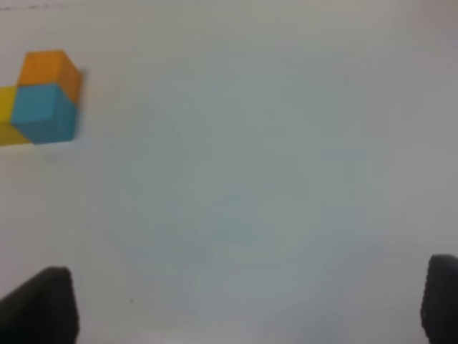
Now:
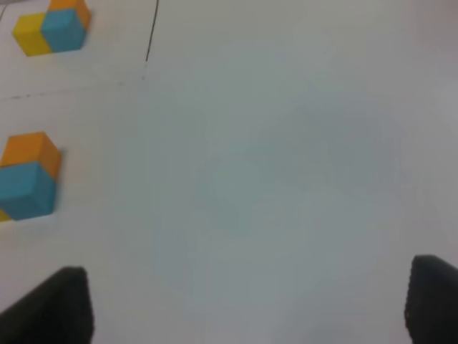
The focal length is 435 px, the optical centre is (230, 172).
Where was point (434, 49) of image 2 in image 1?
out of view
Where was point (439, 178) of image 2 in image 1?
out of view
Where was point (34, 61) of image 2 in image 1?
out of view
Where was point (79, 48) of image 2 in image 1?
out of view
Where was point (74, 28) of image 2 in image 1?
out of view
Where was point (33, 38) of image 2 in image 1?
out of view
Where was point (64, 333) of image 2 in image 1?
on the gripper
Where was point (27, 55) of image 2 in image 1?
out of view
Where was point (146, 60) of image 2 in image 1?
out of view
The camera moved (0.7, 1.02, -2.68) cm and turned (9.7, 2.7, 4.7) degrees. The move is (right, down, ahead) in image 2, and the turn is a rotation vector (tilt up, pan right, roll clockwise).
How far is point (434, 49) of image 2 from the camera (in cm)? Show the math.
Same point in image 1: out of view, so can't triangulate
Depth by eye ≈ 47.0 cm
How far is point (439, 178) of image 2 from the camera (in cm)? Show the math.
Same point in image 1: out of view, so can't triangulate
Depth by eye ≈ 36.9 cm
